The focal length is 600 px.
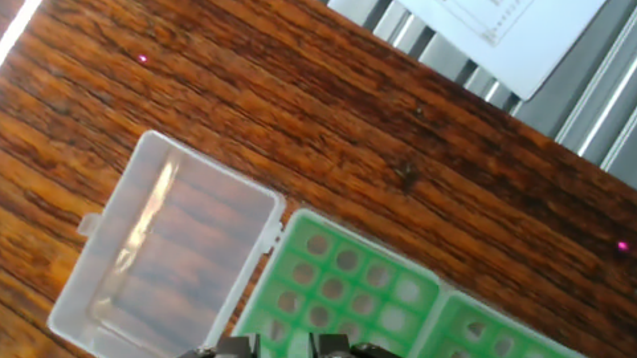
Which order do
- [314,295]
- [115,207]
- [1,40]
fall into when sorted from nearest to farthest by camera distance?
[314,295] → [115,207] → [1,40]

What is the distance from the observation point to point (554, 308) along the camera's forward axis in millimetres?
455

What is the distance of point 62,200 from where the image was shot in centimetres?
44.0

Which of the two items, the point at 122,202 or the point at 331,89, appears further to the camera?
the point at 331,89

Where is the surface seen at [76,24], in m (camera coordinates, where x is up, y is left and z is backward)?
(0.114, 0.179, -0.436)

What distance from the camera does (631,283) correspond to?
45.7 centimetres

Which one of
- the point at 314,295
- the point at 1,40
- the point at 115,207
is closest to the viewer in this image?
the point at 314,295

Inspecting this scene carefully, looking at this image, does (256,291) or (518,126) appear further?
(518,126)

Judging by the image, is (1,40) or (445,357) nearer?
(445,357)

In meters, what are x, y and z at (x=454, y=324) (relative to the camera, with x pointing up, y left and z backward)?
(-0.075, -0.071, -0.315)

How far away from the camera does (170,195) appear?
1.434 ft

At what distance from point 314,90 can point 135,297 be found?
0.202 meters

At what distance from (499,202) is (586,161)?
0.070 m

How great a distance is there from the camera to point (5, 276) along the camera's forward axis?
441 mm

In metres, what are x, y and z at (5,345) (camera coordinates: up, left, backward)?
(-0.125, 0.235, -0.442)

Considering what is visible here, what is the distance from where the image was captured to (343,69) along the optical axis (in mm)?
445

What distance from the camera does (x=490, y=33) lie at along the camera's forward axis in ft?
1.467

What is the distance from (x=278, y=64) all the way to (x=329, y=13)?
5.2 centimetres

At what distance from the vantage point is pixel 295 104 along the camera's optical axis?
17.49 inches

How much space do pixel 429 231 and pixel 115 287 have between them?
9.06 inches

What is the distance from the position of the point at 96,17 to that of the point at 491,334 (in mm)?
345

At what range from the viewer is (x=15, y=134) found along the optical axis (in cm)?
43.7

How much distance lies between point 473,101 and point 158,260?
0.261 m
